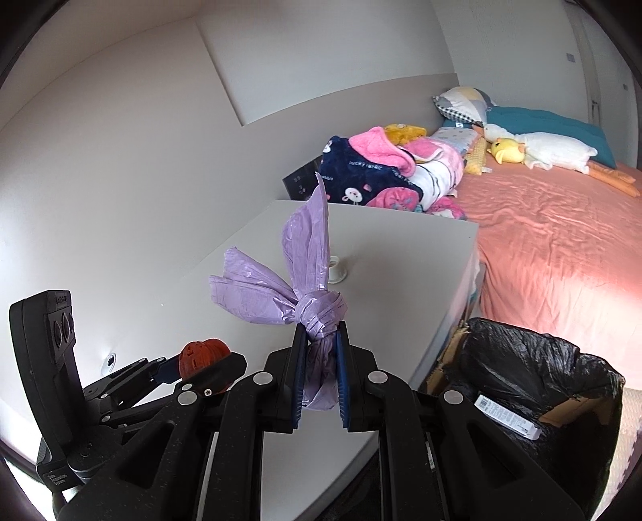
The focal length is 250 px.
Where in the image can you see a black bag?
(534, 385)

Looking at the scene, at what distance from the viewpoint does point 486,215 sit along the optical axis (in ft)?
2.340

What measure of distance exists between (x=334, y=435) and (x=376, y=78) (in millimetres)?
1179

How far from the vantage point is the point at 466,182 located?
89.1cm

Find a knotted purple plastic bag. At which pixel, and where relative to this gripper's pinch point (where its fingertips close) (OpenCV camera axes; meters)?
(297,273), offset (-0.014, -0.035, 0.006)

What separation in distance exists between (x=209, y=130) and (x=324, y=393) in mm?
563

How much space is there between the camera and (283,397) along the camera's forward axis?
0.073 meters

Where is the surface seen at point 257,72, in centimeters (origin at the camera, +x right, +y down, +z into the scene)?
(-16.4, -51.3, 47.0)

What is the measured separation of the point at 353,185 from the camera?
584 mm

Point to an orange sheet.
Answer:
(562, 249)

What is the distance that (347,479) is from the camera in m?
0.181

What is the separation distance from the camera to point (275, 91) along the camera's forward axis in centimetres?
52.7

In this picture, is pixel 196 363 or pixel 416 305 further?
pixel 416 305

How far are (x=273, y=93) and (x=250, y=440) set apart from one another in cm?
70.9

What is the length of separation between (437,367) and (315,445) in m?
0.195

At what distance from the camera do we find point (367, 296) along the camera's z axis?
29.3 cm

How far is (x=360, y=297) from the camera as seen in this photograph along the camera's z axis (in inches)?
11.62

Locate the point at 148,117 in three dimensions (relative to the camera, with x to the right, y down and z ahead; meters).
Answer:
(-0.352, -0.312, 0.334)

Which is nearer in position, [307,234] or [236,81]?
[307,234]

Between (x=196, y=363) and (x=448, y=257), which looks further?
(x=448, y=257)

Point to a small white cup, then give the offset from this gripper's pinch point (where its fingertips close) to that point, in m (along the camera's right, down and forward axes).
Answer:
(337,269), offset (0.020, -0.039, 0.187)
